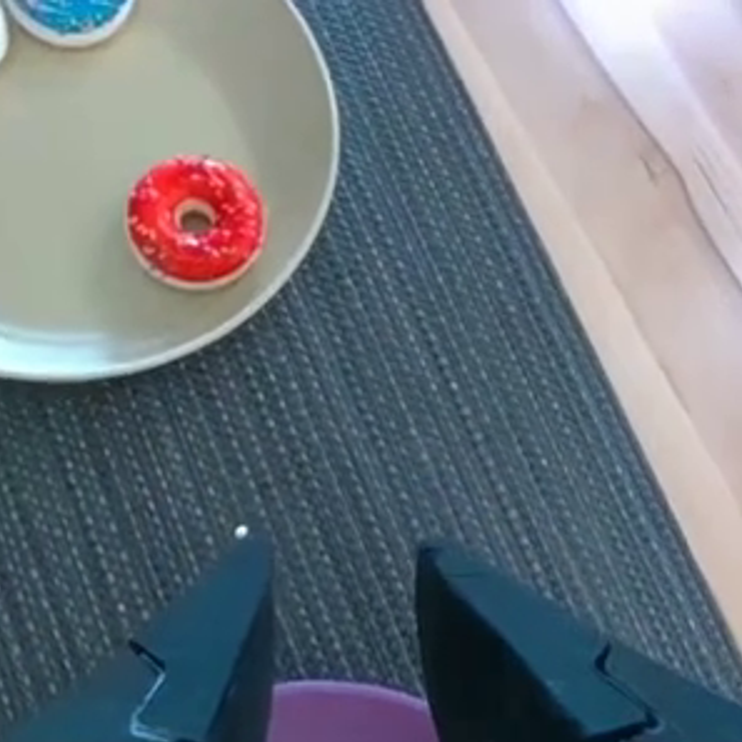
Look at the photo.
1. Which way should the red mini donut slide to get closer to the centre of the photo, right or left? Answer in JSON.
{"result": "right"}
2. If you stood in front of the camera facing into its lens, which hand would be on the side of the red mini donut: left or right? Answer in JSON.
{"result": "right"}
